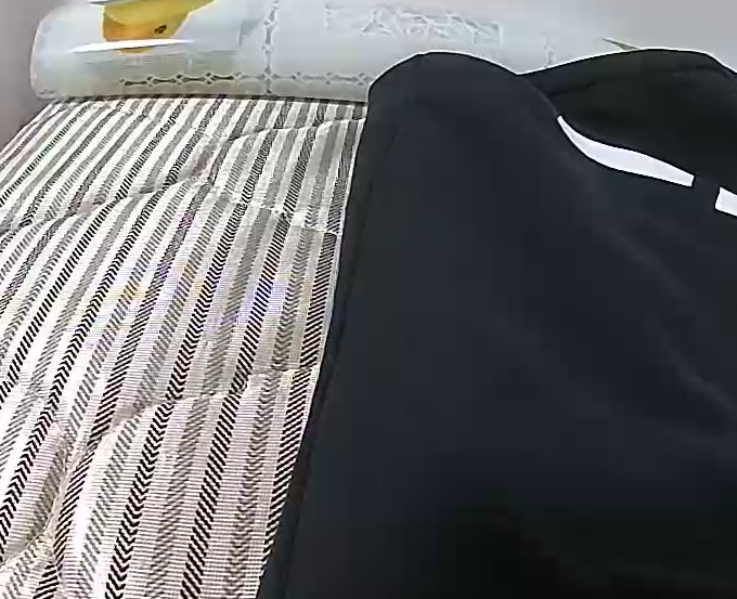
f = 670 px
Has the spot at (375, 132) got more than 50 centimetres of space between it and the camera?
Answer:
no
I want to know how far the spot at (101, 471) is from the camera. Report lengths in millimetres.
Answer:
141
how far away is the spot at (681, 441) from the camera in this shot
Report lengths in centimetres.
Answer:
13.5
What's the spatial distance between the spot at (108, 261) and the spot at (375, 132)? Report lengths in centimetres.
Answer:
10.0
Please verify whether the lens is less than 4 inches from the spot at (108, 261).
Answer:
no
